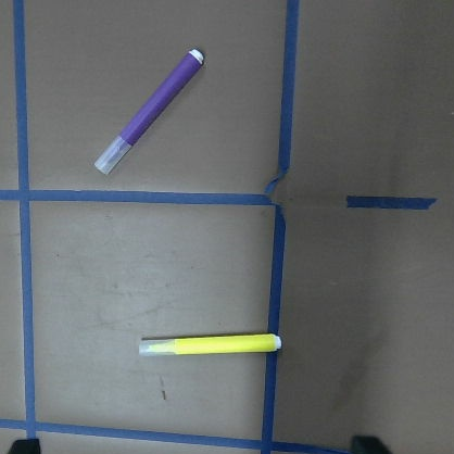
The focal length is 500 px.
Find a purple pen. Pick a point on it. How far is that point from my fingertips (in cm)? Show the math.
Where the fingertips would meet: at (197, 443), depth ≈ 16.0 cm
Purple pen: at (193, 60), depth ≈ 42.9 cm
Forward = object depth − fingertip depth = 42.9 − 16.0 = 26.9 cm
Right of the fingertips ≈ 1.6 cm
Down from the fingertips ≈ -22.9 cm
Distance = √(forward² + right² + down²) = √(26.9² + 1.6² + (-22.9)²) = 35.4 cm
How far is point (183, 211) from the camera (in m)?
0.460
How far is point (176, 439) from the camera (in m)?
0.502
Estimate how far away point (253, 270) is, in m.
0.462
